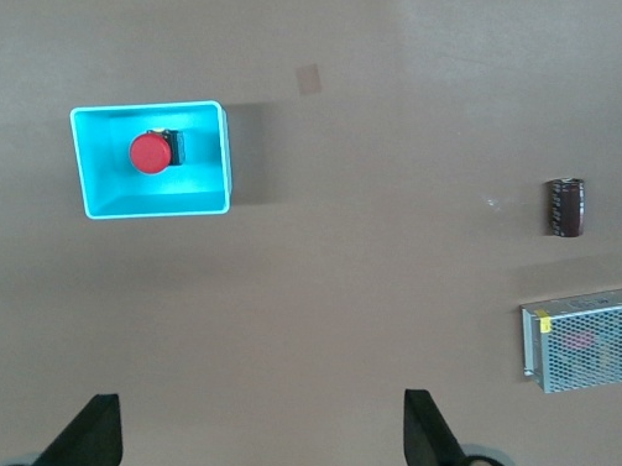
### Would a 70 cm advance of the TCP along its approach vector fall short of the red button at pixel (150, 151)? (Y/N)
N.

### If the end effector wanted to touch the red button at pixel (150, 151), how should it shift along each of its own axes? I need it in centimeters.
Left by 12.7 cm, then up by 10.3 cm, then forward by 29.5 cm.

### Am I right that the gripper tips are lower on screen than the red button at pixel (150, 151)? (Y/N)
Y.

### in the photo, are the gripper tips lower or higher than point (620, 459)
Higher.

